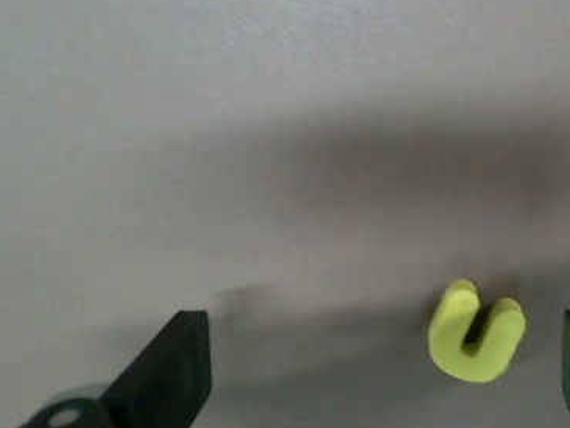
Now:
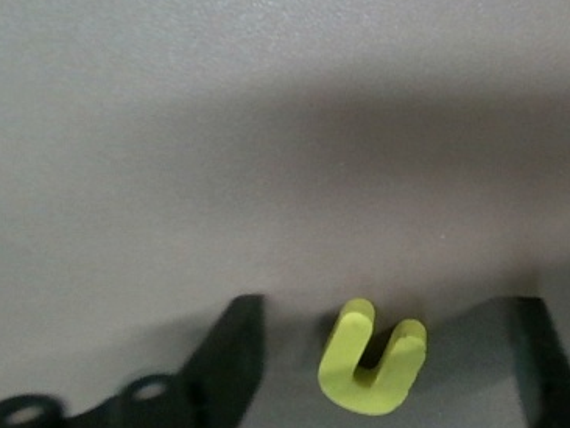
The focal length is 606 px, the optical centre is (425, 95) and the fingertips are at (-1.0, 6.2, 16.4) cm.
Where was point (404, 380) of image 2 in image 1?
[505, 351]
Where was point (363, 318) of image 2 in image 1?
[470, 294]
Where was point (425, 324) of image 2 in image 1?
[520, 302]
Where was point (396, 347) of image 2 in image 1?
[495, 322]
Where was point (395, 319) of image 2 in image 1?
[494, 296]
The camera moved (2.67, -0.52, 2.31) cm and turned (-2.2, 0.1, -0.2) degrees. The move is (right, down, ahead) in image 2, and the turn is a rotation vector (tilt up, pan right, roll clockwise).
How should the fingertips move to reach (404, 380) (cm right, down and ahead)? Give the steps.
Same point in image 1: (505, 351)
Lens distortion: small
Corrected for the turn = (505, 351) rotated by (2.2, -0.1, 0.2) degrees = (502, 324)
Disparity in x = 502 - 404 = 98 px
Pixels from centre = 502 - 425 = 77 px
Depth = (focal length × move right - pixels from centre × move ahead) / disparity = (606 × 2.67 - 77 × 2.31) / 98 = (1618.02 - 177.87) / 98 = 1440.15 / 98 = 14.7 cm
Right of the camera = (x - centre x) × depth / focal length = (404 - 425) × 14.7 / 606 = -0.5 cm
Down from the camera = (y - centre y) × depth / focal length = (380 - 95) × 14.7 / 606 = 6.9 cm
Offset = (right, down, depth) - fingertips = (-0.5, 6.9, 14.7) - (-1.0, 6.2, 16.4) = (0.5, 0.7, -1.7) cm
Would closing now pinch that exact spot? yes
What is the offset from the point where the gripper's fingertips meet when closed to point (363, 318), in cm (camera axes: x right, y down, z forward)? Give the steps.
Same point in image 1: (470, 294)
Lens distortion: small
Corrected for the turn = (470, 294) rotated by (2.2, -0.1, 0.2) degrees = (468, 269)
Disparity in x = 468 - 363 = 105 px
Pixels from centre = 468 - 425 = 43 px
Depth = (focal length × move right - pixels from centre × move ahead) / disparity = (606 × 2.67 - 43 × 2.31) / 105 = (1618.02 - 99.33) / 105 = 1518.69 / 105 = 14.5 cm
Right of the camera = (x - centre x) × depth / focal length = (363 - 425) × 14.5 / 606 = -1.5 cm
Down from the camera = (y - centre y) × depth / focal length = (318 - 95) × 14.5 / 606 = 5.3 cm
Offset = (right, down, depth) - fingertips = (-1.5, 5.3, 14.5) - (-1.0, 6.2, 16.4) = (-0.5, -0.9, -1.9) cm
Would closing now pinch that exact spot? maybe
